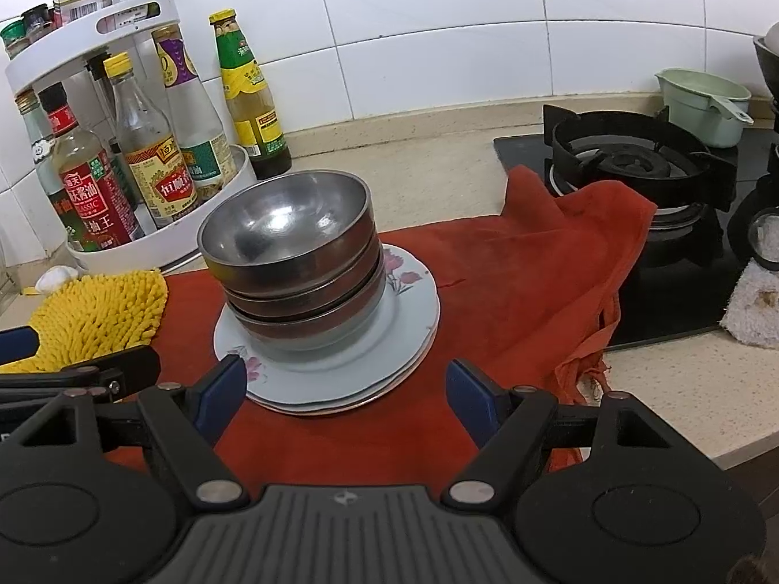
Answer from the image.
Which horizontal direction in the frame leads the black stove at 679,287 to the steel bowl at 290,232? left
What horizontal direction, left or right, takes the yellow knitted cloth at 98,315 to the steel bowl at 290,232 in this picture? right
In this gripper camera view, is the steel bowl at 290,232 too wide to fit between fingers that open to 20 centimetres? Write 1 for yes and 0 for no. 0
